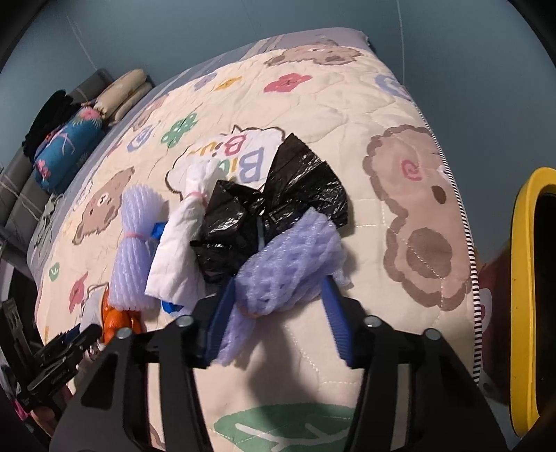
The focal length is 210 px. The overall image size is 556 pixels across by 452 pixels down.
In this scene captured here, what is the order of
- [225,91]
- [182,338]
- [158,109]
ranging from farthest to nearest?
[158,109] > [225,91] > [182,338]

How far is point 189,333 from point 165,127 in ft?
1.58

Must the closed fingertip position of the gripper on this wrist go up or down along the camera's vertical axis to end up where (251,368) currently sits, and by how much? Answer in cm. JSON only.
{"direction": "down", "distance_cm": 5.7}

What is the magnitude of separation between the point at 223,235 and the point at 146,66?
7.156 feet

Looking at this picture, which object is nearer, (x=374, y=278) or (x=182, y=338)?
(x=182, y=338)

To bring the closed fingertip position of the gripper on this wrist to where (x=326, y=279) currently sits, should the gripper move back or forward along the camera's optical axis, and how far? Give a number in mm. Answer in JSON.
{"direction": "back", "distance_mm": 18}

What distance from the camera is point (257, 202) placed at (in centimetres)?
15.2

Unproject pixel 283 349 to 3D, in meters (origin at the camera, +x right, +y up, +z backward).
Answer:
(0.002, -0.077, -0.118)

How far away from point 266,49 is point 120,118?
47.62 inches

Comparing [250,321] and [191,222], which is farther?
[191,222]

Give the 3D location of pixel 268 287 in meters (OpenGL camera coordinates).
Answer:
(-0.006, -0.033, -0.112)

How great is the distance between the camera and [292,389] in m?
0.10

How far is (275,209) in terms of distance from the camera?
0.492ft

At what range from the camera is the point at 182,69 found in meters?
1.31

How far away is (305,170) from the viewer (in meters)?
0.16

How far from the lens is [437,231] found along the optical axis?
0.12 meters

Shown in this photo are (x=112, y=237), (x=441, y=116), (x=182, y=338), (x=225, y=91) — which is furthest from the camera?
(x=441, y=116)

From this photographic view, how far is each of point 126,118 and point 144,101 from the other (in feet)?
0.68

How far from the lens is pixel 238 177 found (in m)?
0.22

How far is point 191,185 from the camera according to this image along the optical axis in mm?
175

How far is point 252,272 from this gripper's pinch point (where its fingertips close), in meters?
0.02

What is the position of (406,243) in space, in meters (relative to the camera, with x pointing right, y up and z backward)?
(0.087, -0.012, -0.127)

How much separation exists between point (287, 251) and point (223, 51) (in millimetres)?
1762

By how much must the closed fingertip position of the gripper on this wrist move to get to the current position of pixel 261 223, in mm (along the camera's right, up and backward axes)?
(-13, 38, -19)

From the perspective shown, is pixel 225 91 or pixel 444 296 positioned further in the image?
pixel 225 91

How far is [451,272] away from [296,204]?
0.402ft

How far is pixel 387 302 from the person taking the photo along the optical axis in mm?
112
